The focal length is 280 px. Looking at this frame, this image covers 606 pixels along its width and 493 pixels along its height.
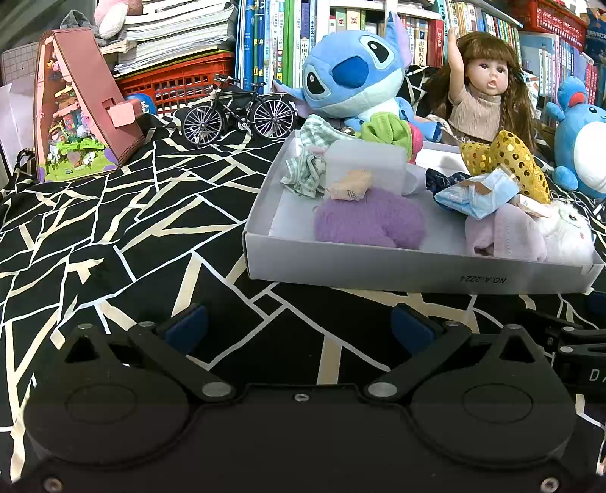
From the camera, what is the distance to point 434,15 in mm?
338

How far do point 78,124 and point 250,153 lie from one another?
10.98 inches

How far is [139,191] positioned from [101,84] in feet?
0.750

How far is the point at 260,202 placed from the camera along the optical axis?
0.636 ft

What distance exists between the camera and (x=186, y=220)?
22.9cm

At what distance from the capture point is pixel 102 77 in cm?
30.6

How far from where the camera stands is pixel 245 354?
136 mm

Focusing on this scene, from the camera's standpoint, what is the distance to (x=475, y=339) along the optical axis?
2.97 inches

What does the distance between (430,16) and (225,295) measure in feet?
1.749

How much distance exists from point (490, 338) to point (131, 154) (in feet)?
1.582

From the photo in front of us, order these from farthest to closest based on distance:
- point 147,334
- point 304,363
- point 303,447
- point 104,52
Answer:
point 104,52 > point 304,363 > point 147,334 > point 303,447

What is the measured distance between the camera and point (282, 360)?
0.134m

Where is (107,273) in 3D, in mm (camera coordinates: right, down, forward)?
(-144, 25, 174)

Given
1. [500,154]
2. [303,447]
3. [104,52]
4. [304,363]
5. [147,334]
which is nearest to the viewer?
[303,447]

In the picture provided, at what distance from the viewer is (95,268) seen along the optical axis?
0.582 feet

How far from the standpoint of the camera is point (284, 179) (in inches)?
10.04

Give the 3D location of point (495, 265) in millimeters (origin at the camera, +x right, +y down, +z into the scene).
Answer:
(121, 16, 146)

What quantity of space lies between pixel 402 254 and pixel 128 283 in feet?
0.583

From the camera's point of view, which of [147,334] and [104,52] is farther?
[104,52]

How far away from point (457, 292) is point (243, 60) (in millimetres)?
449

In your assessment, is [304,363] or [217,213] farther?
[217,213]

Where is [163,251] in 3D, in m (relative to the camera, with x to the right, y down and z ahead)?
(-0.105, 0.009, 0.197)

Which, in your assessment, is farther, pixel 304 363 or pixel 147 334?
pixel 304 363
